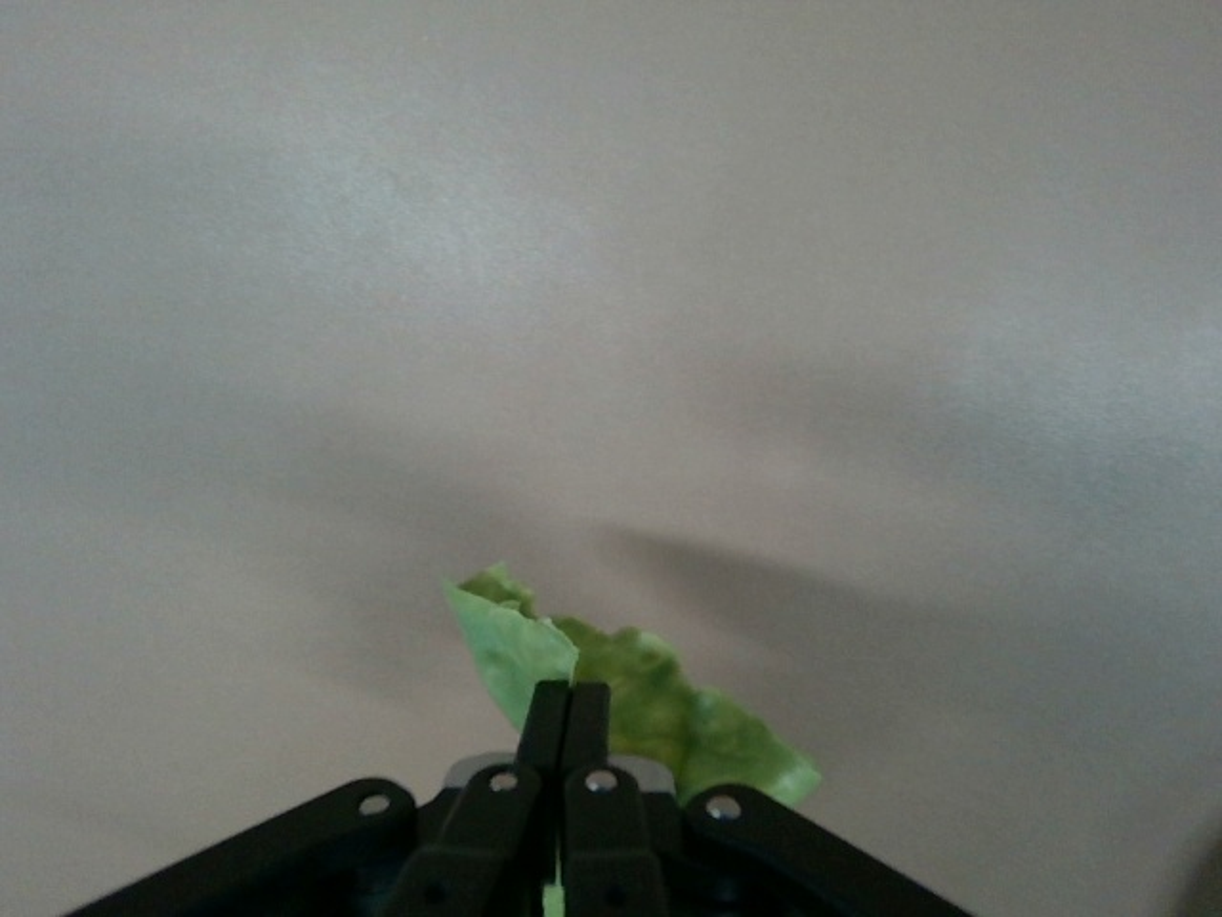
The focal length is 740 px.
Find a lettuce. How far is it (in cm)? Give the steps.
Pixel: (669, 721)
Edge pixels: (458, 623), (814, 785)
Apparent span = √((814 − 458)² + (785 − 623)²) = 391 px
True span ≈ 9.3 cm
Depth = focal length × true span / apparent span = 740 × 9.3 / 391 = 17.6 cm
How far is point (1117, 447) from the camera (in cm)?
26.5
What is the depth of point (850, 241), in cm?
26.0
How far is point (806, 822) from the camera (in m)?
0.107
